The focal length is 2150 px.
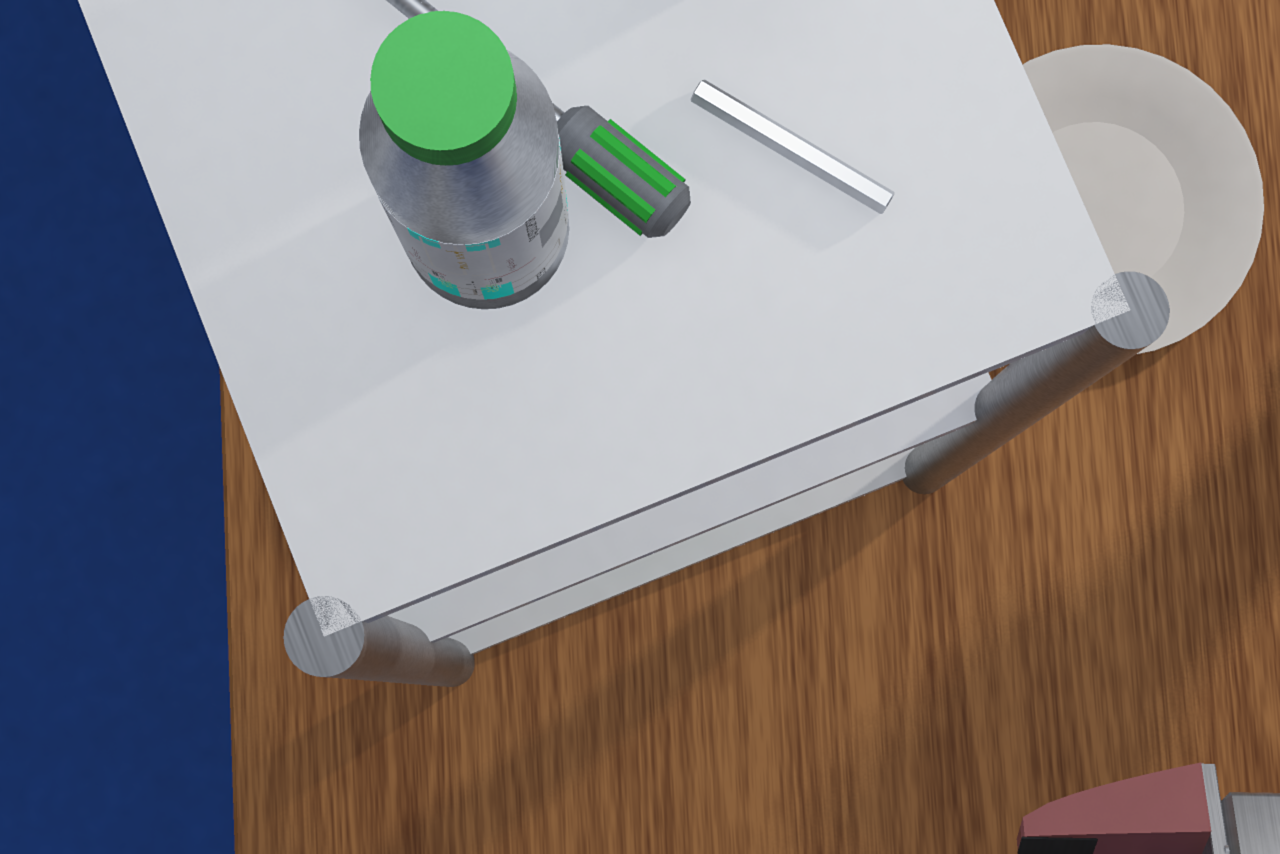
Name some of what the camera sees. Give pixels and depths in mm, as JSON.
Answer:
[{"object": "bottle", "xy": [466, 160], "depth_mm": 457}]

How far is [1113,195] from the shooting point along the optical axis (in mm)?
1009

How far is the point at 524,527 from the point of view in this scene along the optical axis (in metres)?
0.577

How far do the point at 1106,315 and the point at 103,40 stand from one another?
0.939ft

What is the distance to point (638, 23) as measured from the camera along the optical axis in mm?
595

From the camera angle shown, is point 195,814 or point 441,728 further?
point 195,814

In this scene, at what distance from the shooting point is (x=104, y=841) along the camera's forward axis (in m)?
1.658

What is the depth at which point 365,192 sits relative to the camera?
0.588 metres

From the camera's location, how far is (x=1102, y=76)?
3.298ft

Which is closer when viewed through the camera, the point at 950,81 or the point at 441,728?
the point at 950,81

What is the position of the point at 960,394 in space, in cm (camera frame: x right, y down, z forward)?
(11.7, -1.2, 78.4)

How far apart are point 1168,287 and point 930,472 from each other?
0.165m

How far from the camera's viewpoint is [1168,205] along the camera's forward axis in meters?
1.009

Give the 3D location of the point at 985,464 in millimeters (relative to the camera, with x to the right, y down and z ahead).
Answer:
(161, 17, 997)

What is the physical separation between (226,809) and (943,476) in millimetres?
912

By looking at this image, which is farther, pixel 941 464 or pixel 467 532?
pixel 941 464

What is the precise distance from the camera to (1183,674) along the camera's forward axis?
0.985 meters

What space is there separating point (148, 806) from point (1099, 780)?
0.913 m
